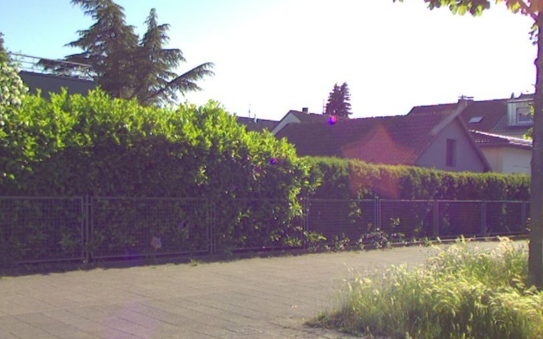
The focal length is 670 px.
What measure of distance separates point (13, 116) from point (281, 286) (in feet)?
14.3

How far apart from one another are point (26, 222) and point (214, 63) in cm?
4263

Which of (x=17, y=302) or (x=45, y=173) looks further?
(x=45, y=173)

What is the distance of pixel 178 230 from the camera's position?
1112 centimetres

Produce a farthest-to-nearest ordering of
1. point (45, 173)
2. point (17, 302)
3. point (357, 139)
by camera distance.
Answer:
point (357, 139) > point (45, 173) > point (17, 302)

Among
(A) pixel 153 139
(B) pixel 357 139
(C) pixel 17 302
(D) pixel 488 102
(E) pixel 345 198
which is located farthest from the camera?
(D) pixel 488 102

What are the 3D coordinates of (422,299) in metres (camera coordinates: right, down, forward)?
(1.52, 1.28, 6.98)

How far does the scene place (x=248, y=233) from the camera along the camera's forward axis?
40.0ft

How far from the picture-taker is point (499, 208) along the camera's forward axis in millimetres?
19909

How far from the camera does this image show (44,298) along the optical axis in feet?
23.6

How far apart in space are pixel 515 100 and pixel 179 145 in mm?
51437

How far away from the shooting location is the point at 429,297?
699cm

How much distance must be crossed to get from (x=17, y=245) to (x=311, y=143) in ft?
71.8

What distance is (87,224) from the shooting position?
9.84m

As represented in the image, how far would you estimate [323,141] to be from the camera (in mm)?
29754

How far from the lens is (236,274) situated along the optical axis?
9657 mm

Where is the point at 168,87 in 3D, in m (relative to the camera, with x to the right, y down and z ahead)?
(-8.24, -6.24, 53.22)

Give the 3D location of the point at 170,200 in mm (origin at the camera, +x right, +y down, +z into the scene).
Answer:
(-1706, 499, 11126)

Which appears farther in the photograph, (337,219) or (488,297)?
(337,219)

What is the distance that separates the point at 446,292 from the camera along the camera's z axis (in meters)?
7.29

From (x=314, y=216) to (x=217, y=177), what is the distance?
2.80 meters

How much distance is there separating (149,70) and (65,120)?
4205 centimetres

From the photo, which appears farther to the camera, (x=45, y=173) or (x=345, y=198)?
(x=345, y=198)
